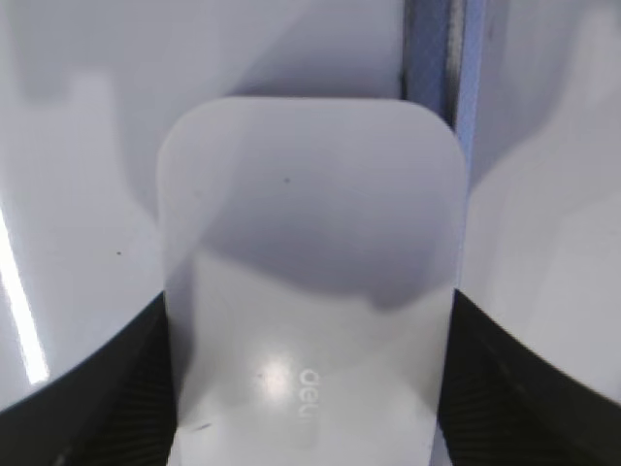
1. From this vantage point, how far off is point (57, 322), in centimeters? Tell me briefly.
14.3cm or so.
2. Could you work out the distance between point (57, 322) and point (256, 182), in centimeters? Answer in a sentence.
I'd say 8.7cm.
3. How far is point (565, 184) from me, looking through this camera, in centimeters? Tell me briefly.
Roughly 14.2cm from the viewpoint.
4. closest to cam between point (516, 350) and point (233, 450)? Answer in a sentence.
Point (516, 350) is closer.
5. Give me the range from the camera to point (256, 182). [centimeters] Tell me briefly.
9.9cm or so.
